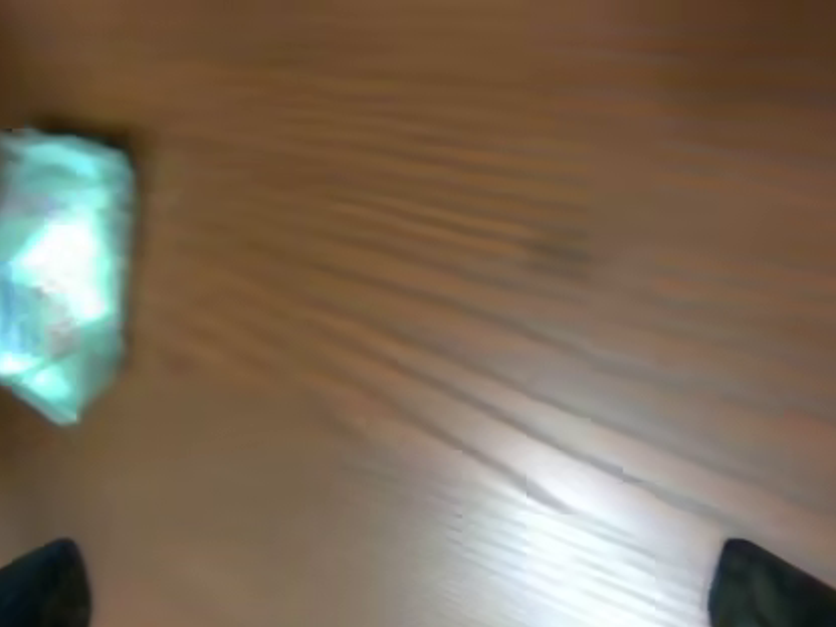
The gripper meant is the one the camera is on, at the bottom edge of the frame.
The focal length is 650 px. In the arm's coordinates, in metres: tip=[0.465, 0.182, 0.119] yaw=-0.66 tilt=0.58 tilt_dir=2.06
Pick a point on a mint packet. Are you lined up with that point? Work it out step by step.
Mint packet: at (51, 244)
Spot straight below the gripper: (605, 400)
Offset right in the picture: about -0.242 m
Offset up in the picture: about 0.043 m
Picture right, in the arm's axes = (cos(yaw), sin(yaw)) = (cos(-0.66), sin(-0.66)) = (0.790, -0.613)
Picture up, in the arm's axes = (-sin(yaw), cos(yaw)) = (0.613, 0.790)
Move = offset right * picture right + offset up * picture up = -0.242 * (0.790, -0.613) + 0.043 * (0.613, 0.790) = (-0.165, 0.182) m
Target = tip + move = (0.465, 0.182) + (-0.165, 0.182) = (0.300, 0.364) m
Distance to move = sqrt((-0.165)^2 + 0.182^2) = 0.246 m
Lined up (within 0.02 m)? 0.246 >= 0.02, so no
